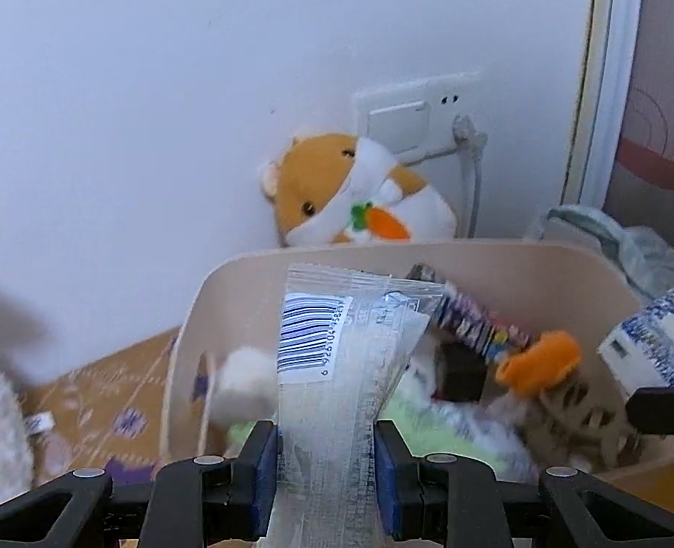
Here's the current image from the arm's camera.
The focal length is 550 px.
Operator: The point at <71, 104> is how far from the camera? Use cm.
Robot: The depth is 35 cm.
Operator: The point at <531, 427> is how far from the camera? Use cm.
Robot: The depth is 32 cm.
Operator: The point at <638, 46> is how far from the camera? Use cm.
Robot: The depth is 65 cm.
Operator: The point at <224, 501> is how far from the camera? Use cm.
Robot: The depth is 9 cm.
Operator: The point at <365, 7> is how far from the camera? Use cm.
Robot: The depth is 47 cm.
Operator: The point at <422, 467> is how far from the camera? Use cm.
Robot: The depth is 10 cm.
